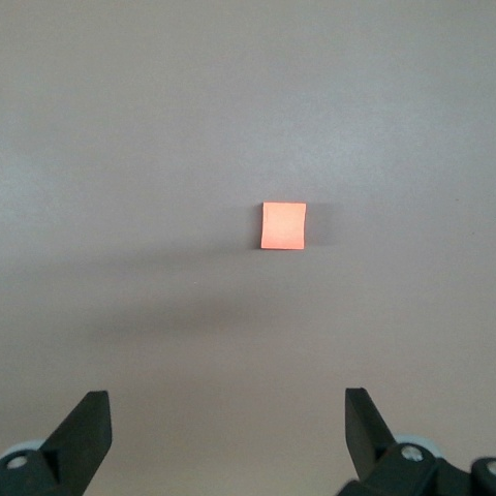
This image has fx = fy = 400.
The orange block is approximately 6 cm in width.
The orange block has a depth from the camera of 55 cm.
